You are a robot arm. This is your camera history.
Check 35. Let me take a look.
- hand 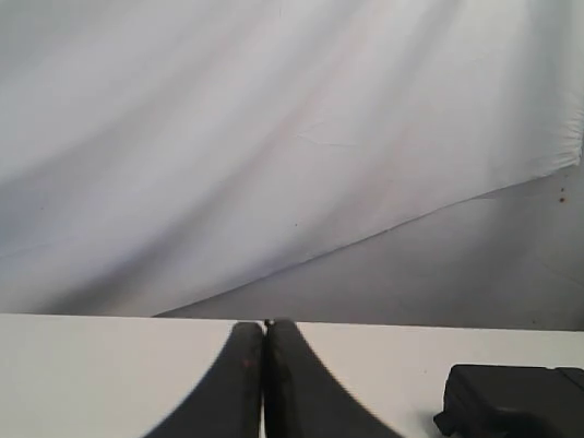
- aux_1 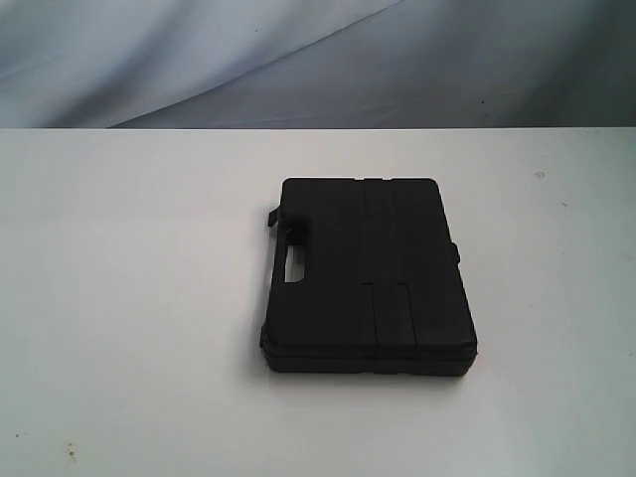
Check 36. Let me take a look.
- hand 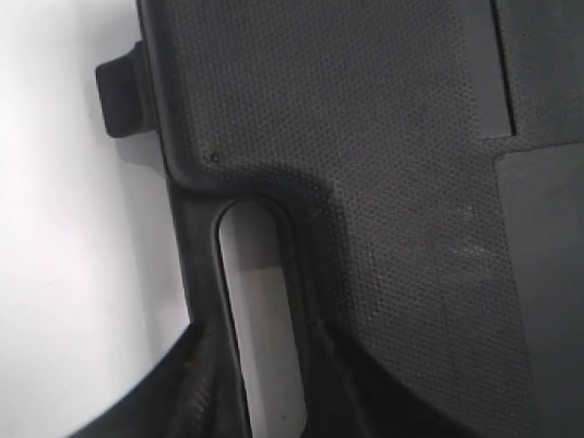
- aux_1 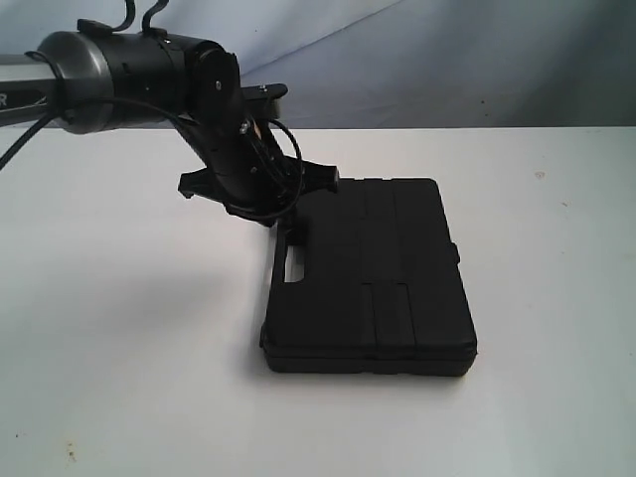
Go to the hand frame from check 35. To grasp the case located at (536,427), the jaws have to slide right.
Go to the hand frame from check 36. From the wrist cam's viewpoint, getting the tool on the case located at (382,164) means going up.
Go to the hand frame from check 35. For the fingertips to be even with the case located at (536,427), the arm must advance 10.6 inches.
